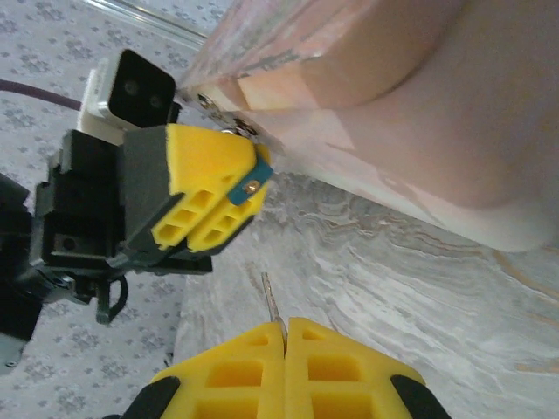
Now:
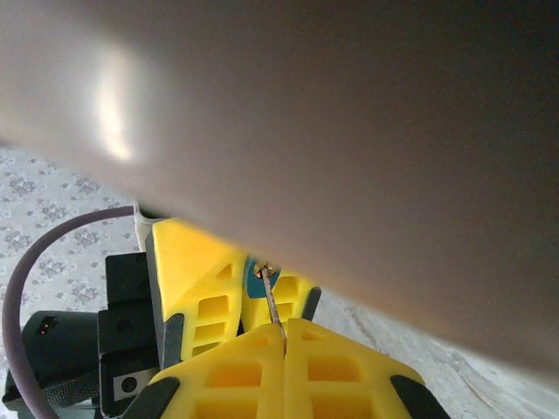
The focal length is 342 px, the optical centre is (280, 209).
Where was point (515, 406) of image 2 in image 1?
[363, 336]
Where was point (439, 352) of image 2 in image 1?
[316, 298]
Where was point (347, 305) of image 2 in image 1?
[245, 261]
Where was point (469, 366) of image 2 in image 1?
[337, 308]
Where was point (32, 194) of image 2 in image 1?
out of view
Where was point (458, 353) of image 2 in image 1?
[332, 298]
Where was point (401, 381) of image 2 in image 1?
on the gripper
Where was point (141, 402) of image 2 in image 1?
on the gripper
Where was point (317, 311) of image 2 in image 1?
[214, 268]
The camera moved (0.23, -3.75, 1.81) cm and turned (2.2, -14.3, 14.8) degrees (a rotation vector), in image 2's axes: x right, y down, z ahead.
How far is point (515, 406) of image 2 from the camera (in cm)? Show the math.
Same point in image 1: (363, 336)
Lens distortion: small
With the camera's turn undone = (363, 336) rotated by (-2.2, 14.3, -14.8) degrees = (500, 326)
Disparity in y = 326 - 406 = -80 px
Pixels from centre = 326 - 209 = 117 px
Depth = (focal length * move down - pixels from centre * move ahead) / disparity = (342 * (-3.75) - 117 * 1.81) / (-80) = (-1282.5 - 211.77) / (-80) = -1494.27 / (-80) = 18.7 cm
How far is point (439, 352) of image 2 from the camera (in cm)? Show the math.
Same point in image 1: (316, 298)
Lens distortion: small
With the camera's turn undone = (316, 298) rotated by (-2.2, 14.3, -14.8) degrees = (432, 294)
Disparity in y = 294 - 352 = -58 px
Pixels from centre = 294 - 209 = 85 px
Depth = (focal length * move down - pixels from centre * move ahead) / disparity = (342 * (-3.75) - 85 * 1.81) / (-58) = (-1282.5 - 153.85) / (-58) = -1436.35 / (-58) = 24.8 cm
